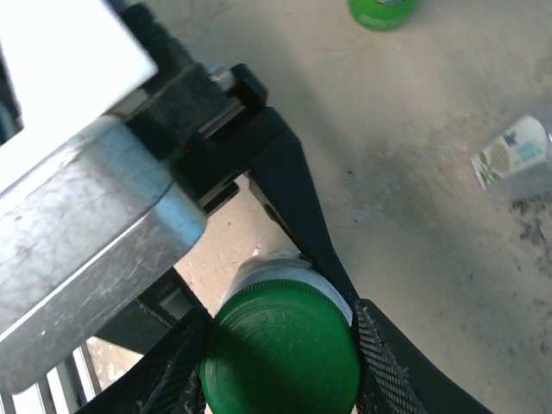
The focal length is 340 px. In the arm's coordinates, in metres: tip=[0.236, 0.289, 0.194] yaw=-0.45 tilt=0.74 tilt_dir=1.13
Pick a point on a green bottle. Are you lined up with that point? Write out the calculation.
Green bottle: pixel (376, 15)
Going straight down, the gripper lands at: (281, 320)
Error right in the image ≈ 0.090 m
Error up in the image ≈ 0.260 m
Image right, in the arm's axes = (cos(yaw), sin(yaw)) = (cos(-0.45), sin(-0.45)) = (0.900, -0.435)
Image up, in the arm's axes = (-sin(yaw), cos(yaw)) = (0.435, 0.900)
Move = error right * image right + error up * image up = 0.090 * (0.900, -0.435) + 0.260 * (0.435, 0.900) = (0.194, 0.195) m
Goal = tip + move = (0.236, 0.289) + (0.194, 0.195) = (0.430, 0.484) m
Length of the move = sqrt(0.194^2 + 0.195^2) = 0.275 m
Lined up (within 0.02 m)? 0.275 >= 0.02, so no
